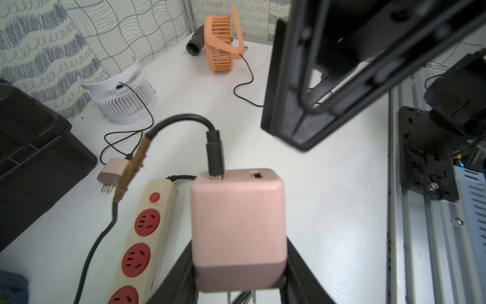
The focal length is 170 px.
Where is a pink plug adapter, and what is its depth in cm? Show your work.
Pixel: (238, 204)
Edge pixels: (192, 232), (285, 228)
Size in the image = sqrt((285 - 192)^2 + (232 - 228)^2) = 93 px
Real size: about 4.0 cm
Distance from the camera = focal length * real size / size in the image = 170 * 4.0 / 93 = 7.3 cm
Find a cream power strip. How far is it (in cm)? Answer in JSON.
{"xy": [135, 284], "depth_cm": 20.9}
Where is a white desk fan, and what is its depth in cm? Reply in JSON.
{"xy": [119, 103], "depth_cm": 37.9}
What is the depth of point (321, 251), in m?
0.237
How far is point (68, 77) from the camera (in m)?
0.416
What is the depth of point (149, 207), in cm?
26.5
